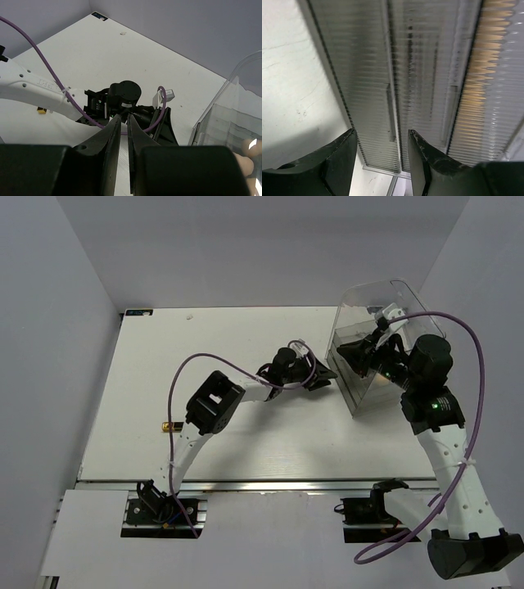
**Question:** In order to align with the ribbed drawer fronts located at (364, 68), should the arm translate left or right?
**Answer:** left

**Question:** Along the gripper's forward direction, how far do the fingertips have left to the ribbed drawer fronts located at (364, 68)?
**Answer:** 0.034 m

